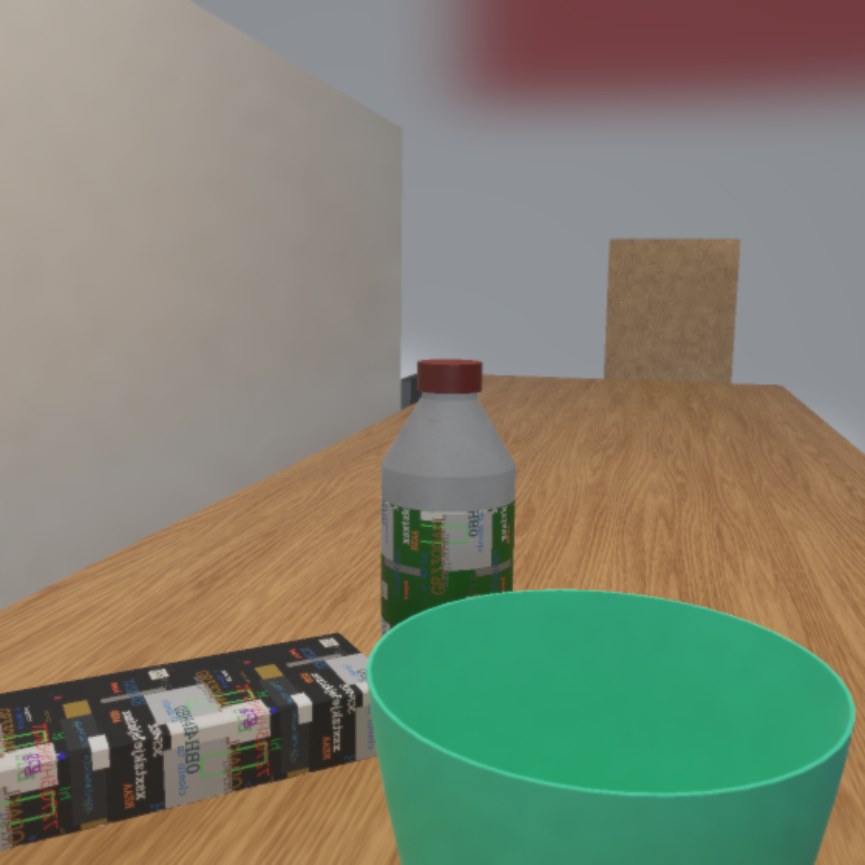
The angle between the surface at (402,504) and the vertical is 1 deg.
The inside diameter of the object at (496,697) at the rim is 13.5 cm.
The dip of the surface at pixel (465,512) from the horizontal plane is 89 deg.
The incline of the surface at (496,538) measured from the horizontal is 90 deg.
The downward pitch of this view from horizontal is 9 deg.
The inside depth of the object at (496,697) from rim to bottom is 7.5 cm.
